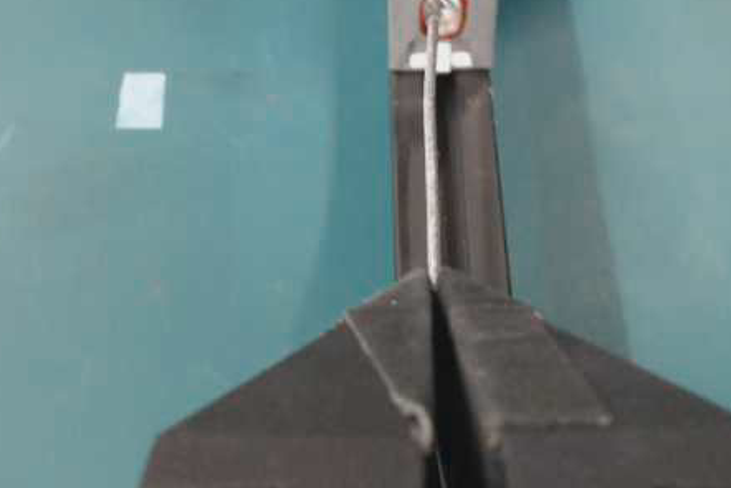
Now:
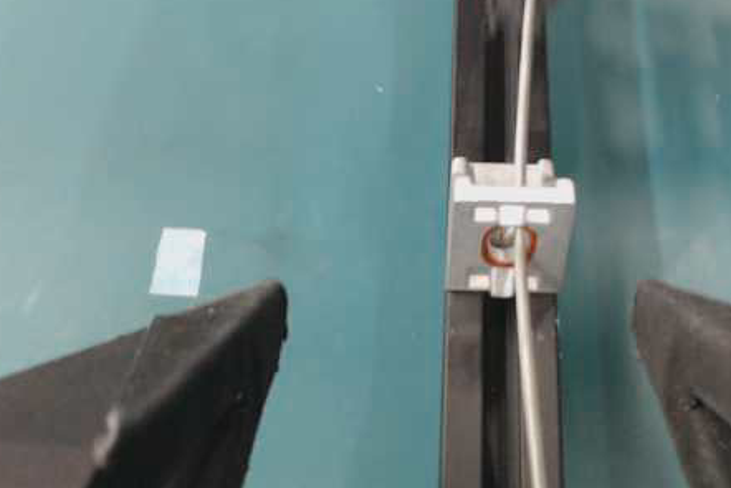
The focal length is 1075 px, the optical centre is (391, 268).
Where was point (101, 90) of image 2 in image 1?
out of view
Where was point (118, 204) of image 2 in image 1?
[79, 56]
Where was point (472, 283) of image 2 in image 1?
[412, 62]
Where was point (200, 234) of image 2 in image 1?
[160, 77]
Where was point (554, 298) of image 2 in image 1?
[487, 73]
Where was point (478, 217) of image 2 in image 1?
out of view
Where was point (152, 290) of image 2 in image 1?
[118, 125]
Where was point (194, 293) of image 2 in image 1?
[158, 125]
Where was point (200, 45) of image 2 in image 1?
out of view
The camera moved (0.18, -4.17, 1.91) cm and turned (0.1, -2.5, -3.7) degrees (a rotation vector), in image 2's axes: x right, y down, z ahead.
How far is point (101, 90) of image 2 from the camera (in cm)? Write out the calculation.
Same point in image 1: out of view, so can't triangulate
Estimated depth ≈ 27.0 cm
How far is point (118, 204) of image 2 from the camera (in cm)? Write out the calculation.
Same point in image 1: (79, 56)
Lens distortion: small
With the camera's turn undone = (79, 56) rotated by (-0.1, 2.5, 3.7) degrees = (143, 42)
Disparity in y = 42 - 204 = -162 px
Pixels from centre = 42 - 268 = -226 px
Depth = (focal length * move down - pixels from centre * move ahead) / disparity = (1075 * (-4.17) - (-226) * 1.91) / (-162) = (-4482.75 - (-431.66)) / (-162) = -4051.09 / (-162) = 25.0 cm
